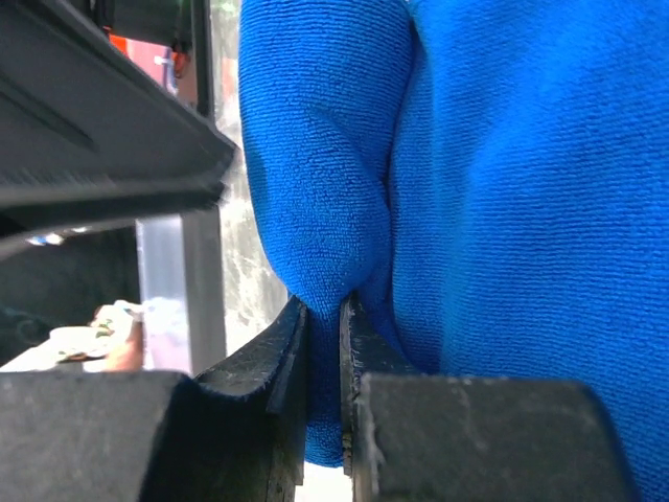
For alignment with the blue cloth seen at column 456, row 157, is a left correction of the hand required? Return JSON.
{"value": false}
